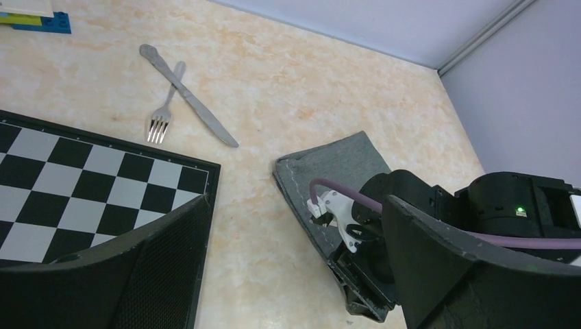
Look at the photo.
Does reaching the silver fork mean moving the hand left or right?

Left

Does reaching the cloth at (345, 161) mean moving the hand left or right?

Right

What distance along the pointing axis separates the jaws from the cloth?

0.288 metres

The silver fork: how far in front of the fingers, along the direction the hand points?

0.253 metres

